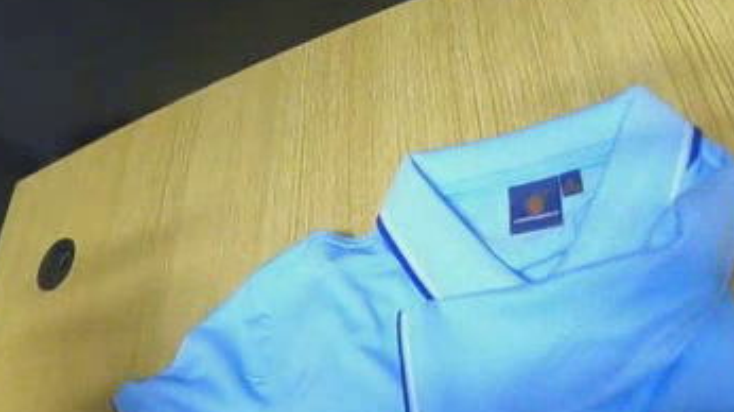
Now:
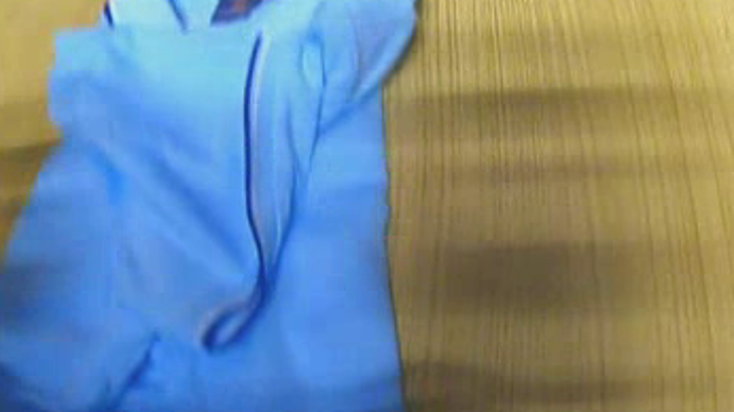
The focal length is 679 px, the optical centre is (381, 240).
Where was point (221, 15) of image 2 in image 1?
[521, 220]
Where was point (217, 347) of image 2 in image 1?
out of view
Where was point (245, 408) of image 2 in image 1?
out of view
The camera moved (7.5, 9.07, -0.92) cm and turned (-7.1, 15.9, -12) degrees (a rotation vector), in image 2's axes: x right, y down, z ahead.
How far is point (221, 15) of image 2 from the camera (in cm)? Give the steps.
In image 1: (521, 220)
Lens distortion: too large to triangulate
Depth ≈ 35.6 cm
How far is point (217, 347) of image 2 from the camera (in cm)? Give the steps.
In image 1: out of view, so can't triangulate
Depth ≈ 25.4 cm
